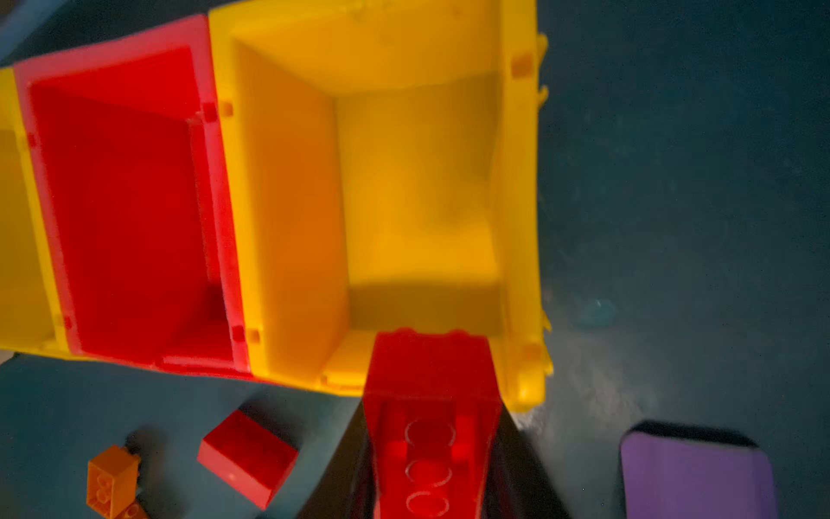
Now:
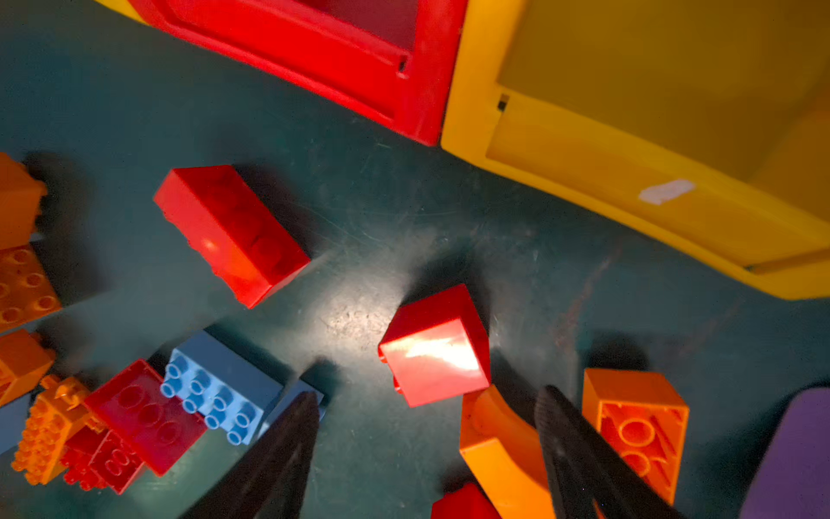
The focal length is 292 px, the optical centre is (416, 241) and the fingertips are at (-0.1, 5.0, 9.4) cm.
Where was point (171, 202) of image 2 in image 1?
[205, 458]
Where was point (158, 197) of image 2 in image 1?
[199, 457]
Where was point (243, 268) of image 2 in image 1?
[252, 485]
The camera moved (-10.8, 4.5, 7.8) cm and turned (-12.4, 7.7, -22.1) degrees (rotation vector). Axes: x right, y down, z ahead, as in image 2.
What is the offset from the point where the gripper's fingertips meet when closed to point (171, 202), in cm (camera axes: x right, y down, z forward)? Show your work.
Same point in image 1: (205, 458)
Lens distortion: small, but non-square pixels can throw off triangulation
Estimated depth ≈ 12.7 cm
Right of the camera = (x − centre x) × depth / focal length = (171 − 416) × 12.7 / 292 = -10.7 cm
Down from the camera = (y − centre y) × depth / focal length = (202 − 241) × 12.7 / 292 = -1.7 cm
Offset = (right, down, depth) − fingertips = (-10.7, -1.7, 12.7) − (-0.1, 5.0, 9.4) = (-10.6, -6.7, 3.3) cm
Between the fingers? no
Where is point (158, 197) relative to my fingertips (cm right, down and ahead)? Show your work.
Same point in image 1: (199, 457)
Lens distortion: small, but non-square pixels can throw off triangulation
Estimated depth ≈ 12.9 cm
Right of the camera ≈ -11.5 cm
Down from the camera ≈ -1.8 cm
Offset = (right, down, depth) − fingertips = (-11.5, -1.8, 12.9) − (-0.1, 5.0, 9.4) = (-11.4, -6.8, 3.5) cm
Between the fingers? no
